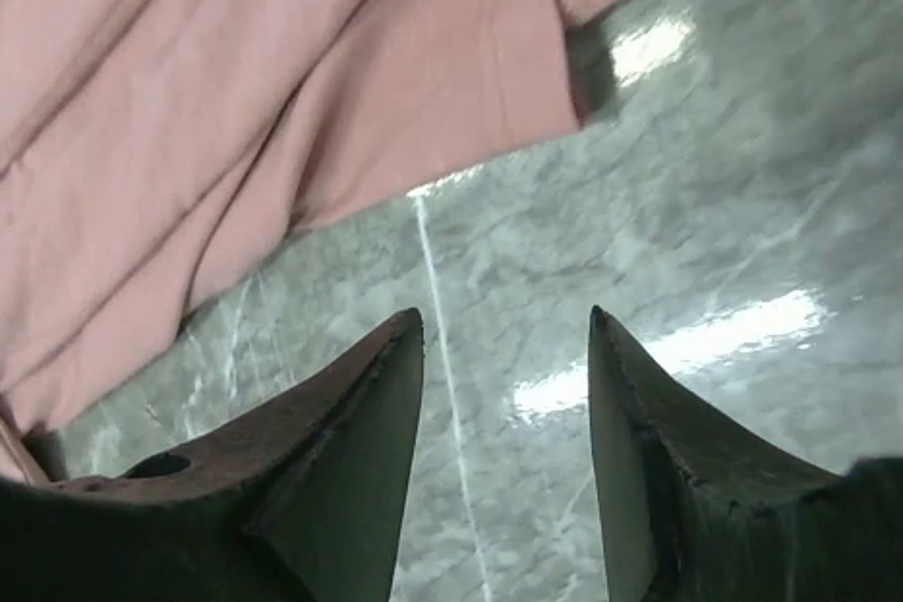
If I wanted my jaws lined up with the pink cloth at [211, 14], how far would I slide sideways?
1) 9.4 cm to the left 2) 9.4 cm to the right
1)
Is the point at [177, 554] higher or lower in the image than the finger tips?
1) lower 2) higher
1)
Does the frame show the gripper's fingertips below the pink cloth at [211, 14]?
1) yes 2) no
1)
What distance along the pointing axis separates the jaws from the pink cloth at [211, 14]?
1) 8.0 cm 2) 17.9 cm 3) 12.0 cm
3)
